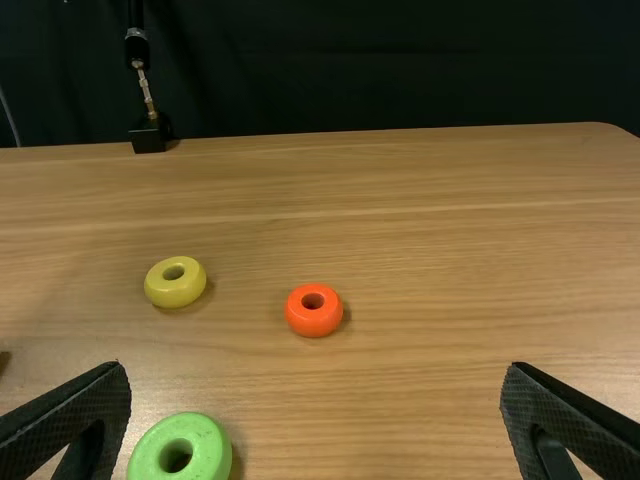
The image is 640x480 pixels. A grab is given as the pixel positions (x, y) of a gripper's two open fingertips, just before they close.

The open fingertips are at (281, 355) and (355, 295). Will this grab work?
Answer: Yes

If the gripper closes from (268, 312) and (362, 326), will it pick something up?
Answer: Yes

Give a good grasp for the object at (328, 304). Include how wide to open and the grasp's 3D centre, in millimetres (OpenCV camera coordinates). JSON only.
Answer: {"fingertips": [[272, 319], [357, 315]], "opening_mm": 64, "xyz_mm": [1, 57, 294]}

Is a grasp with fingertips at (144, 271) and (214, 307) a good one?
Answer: Yes

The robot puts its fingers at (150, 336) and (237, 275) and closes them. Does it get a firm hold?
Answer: No

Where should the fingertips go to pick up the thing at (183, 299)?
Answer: [[134, 302], [218, 274]]

